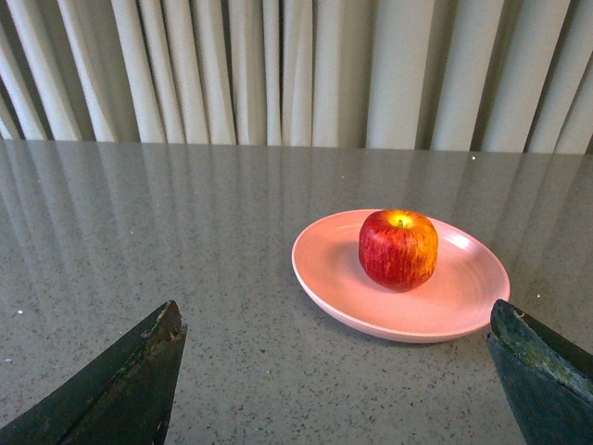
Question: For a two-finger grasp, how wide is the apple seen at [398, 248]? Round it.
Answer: 7 centimetres

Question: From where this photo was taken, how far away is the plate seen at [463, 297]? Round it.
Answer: 33 centimetres

